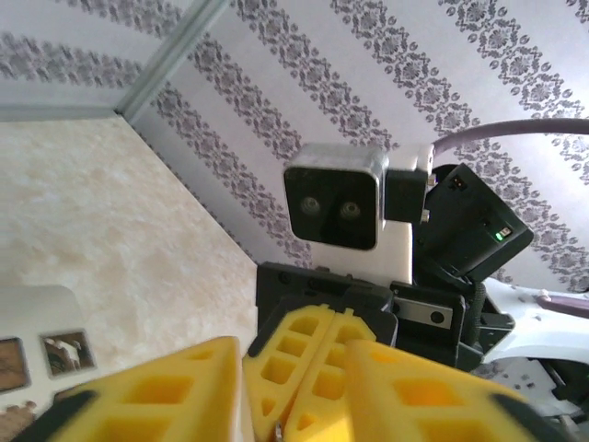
[request] Give me the range from the camera to the surface at (479, 395).
[reply] 6.4 centimeters
[request] Give the depth of the surface at (374, 381) relative to the camera.
[reply] 7.1 centimeters
[request] For the surface at (156, 71) and the surface at (510, 214), which is farther from the camera?
[reply] The surface at (156, 71)
[request] 40 centimeters: is the surface at (271, 138) farther than that from the camera? Reply YES or NO.
[reply] YES
[request] What's the z-distance of the surface at (247, 30) from the camera?
[reply] 70.3 centimeters
[request] Find out if the surface at (362, 89) is farther than 110 centimeters from the camera
Reply YES or NO.
[reply] NO
[request] Judging from the image, how far is the surface at (271, 138) from the surface at (247, 30)?
[reply] 21.1 centimeters
